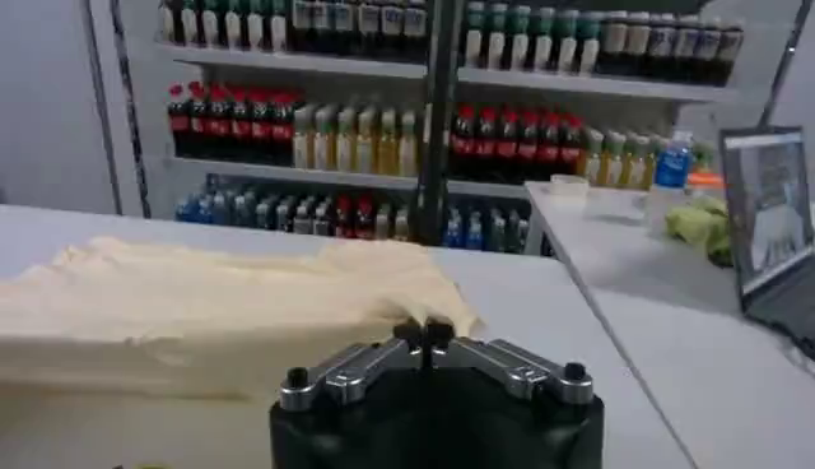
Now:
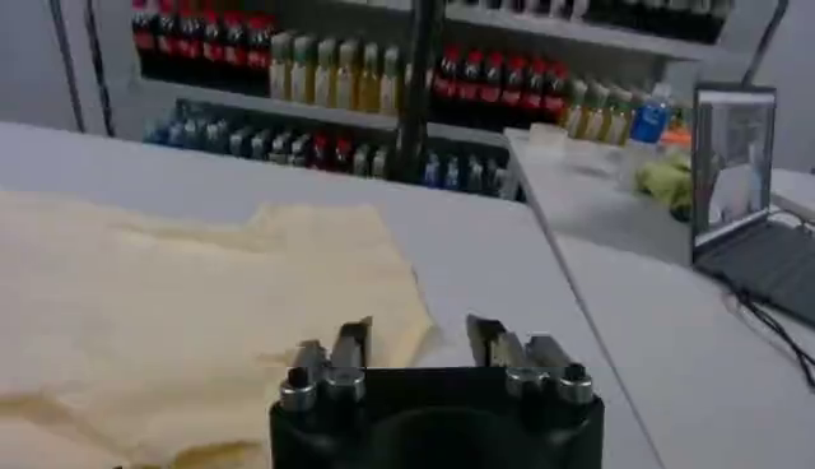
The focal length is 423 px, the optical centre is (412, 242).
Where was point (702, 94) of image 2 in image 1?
[729, 141]
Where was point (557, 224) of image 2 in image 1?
[591, 279]
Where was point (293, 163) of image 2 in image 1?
[317, 227]
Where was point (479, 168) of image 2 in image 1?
[501, 221]
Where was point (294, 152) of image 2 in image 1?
[318, 216]
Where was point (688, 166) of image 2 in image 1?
[722, 210]
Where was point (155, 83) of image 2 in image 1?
[188, 161]
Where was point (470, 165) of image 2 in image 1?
[492, 218]
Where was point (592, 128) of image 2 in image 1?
[612, 174]
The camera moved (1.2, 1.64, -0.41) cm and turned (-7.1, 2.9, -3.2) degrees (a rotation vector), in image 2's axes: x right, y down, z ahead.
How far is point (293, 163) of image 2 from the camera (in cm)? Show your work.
Match in image 1: (317, 227)
Lens distortion: small
With the camera's turn undone = (317, 227) rotated by (7.1, -2.9, 3.2) degrees = (295, 167)
Parallax in y = 167 - 163 = 4 px, too small to triangulate
Estimated depth ≈ 146.3 cm
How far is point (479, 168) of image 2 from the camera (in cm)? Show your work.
Match in image 1: (501, 221)
Lens distortion: small
With the camera's turn undone = (501, 221) rotated by (7.1, -2.9, 3.2) degrees = (482, 173)
Parallax in y = 173 - 168 = 5 px, too small to triangulate
Estimated depth ≈ 148.0 cm
